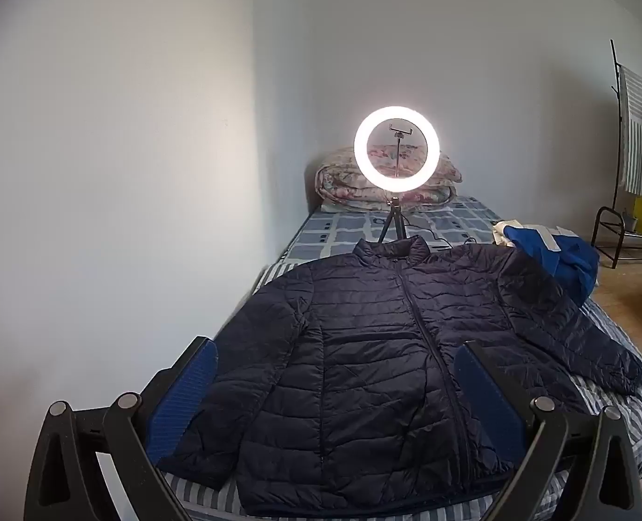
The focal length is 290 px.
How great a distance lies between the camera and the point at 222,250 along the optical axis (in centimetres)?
61.9

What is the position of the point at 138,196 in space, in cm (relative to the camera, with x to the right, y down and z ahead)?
(-26.6, -9.3, 35.0)

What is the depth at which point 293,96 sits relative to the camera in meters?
1.104

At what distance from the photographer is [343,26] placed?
1.411 meters

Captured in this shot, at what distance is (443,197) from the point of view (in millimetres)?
1340

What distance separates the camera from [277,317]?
575 mm

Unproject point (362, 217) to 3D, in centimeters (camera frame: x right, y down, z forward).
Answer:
(19.2, -19.9, 132.4)

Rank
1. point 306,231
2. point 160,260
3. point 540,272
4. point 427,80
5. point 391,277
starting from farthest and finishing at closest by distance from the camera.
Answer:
point 427,80 > point 306,231 > point 391,277 > point 540,272 > point 160,260

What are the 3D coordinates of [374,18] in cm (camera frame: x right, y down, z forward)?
(32.8, -157.1, 135.2)

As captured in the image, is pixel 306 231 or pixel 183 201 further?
pixel 306 231

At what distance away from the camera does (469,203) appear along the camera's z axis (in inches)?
60.91

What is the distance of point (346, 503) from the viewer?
0.245 m

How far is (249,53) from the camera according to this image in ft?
2.121

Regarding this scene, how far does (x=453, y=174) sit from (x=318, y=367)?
117.4 cm

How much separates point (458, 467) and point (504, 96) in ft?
6.768

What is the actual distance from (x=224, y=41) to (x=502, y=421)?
2.539ft

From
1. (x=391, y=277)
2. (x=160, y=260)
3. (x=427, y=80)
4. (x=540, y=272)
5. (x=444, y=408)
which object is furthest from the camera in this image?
(x=427, y=80)

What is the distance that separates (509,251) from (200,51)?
2.751 ft

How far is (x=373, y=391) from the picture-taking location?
40.1cm

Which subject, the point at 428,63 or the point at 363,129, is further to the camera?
the point at 428,63

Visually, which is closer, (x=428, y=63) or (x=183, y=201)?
(x=183, y=201)

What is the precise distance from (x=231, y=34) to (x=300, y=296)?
0.688 meters

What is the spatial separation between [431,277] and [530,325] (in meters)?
0.303
